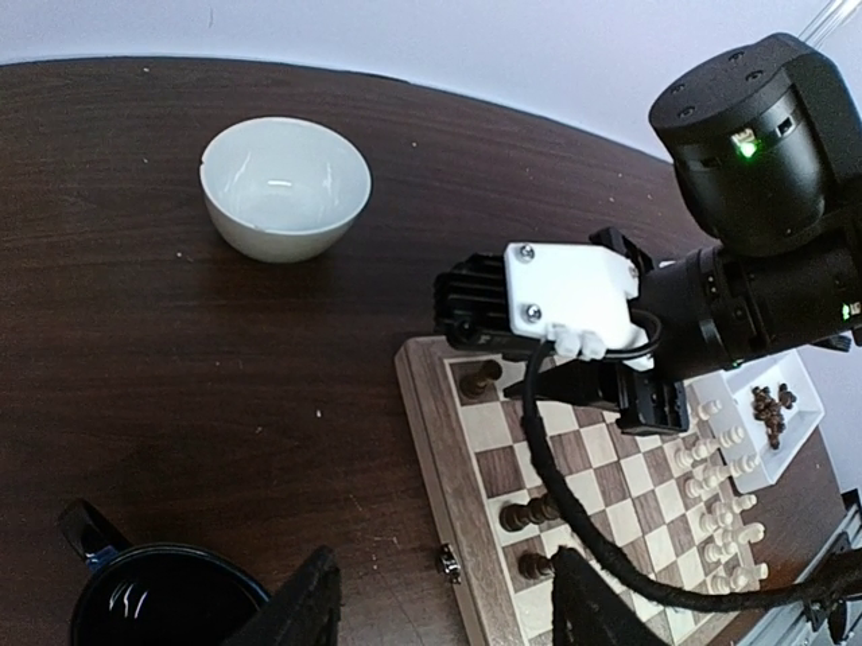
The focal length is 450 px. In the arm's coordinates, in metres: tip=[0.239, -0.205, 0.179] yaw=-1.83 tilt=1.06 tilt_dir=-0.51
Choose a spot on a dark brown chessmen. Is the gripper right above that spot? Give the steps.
Dark brown chessmen: at (474, 384)
Spot straight below the gripper: (327, 582)
Error right in the picture ≈ 0.075 m
Error up in the picture ≈ 0.126 m
Picture right, in the arm's axes = (cos(yaw), sin(yaw)) = (cos(-1.83), sin(-1.83)) = (-0.256, -0.967)
Picture up, in the arm's axes = (-sin(yaw), cos(yaw)) = (0.967, -0.256)
Move = error right · picture right + error up · picture up = 0.075 · (-0.256, -0.967) + 0.126 · (0.967, -0.256) = (0.103, -0.105) m
Target = tip + move = (0.239, -0.205) + (0.103, -0.105) = (0.342, -0.310) m
Length of the move = √(0.103² + (-0.105)²) = 0.147 m
Lined up (within 0.02 m)? 0.147 ≥ 0.02, so no
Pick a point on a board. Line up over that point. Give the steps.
Board: at (626, 478)
Spot straight below the gripper: (327, 582)
Error right in the picture ≈ 0.208 m
Error up in the picture ≈ 0.076 m
Picture right, in the arm's axes = (cos(yaw), sin(yaw)) = (cos(-1.83), sin(-1.83)) = (-0.256, -0.967)
Picture up, in the arm's axes = (-sin(yaw), cos(yaw)) = (0.967, -0.256)
Move = error right · picture right + error up · picture up = 0.208 · (-0.256, -0.967) + 0.076 · (0.967, -0.256) = (0.020, -0.221) m
Target = tip + move = (0.239, -0.205) + (0.020, -0.221) = (0.259, -0.426) m
Length of the move = √(0.020² + (-0.221)²) = 0.222 m
Lined up before the move (within 0.02 m)? 0.222 ≥ 0.02, so no
